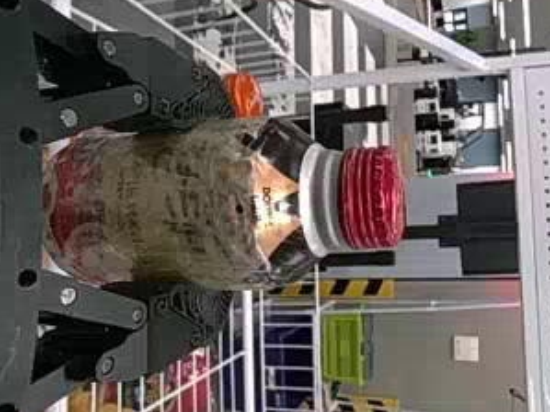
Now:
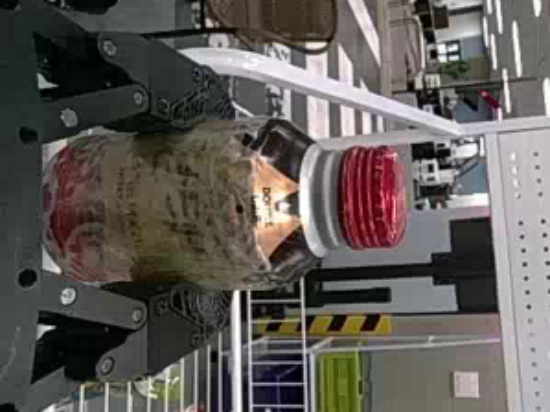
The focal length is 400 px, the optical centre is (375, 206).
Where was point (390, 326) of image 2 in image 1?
[393, 290]
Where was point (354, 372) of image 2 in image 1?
[356, 334]
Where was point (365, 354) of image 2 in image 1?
[366, 316]
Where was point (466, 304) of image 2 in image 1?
[471, 267]
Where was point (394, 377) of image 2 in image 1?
[395, 341]
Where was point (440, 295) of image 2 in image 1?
[445, 258]
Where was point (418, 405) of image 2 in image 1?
[418, 368]
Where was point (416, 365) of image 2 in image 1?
[417, 329]
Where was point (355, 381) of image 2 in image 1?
[357, 343]
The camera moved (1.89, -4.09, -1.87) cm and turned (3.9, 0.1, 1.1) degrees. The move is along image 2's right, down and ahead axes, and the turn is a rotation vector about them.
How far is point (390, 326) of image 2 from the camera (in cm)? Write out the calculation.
Match in image 1: (393, 290)
Lens distortion: small
Corrected for the turn = (393, 290) rotated by (-3.9, -0.1, -1.1) degrees = (394, 319)
Shift in y = 319 - 326 = -7 px, too small to triangulate
Estimated depth: about 203.9 cm
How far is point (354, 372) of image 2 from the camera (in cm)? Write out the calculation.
Match in image 1: (356, 334)
Lens distortion: small
Corrected for the turn = (356, 334) rotated by (-3.9, -0.1, -1.1) degrees = (358, 365)
Shift in y = 365 - 372 = -7 px, too small to triangulate
Estimated depth: about 178.1 cm
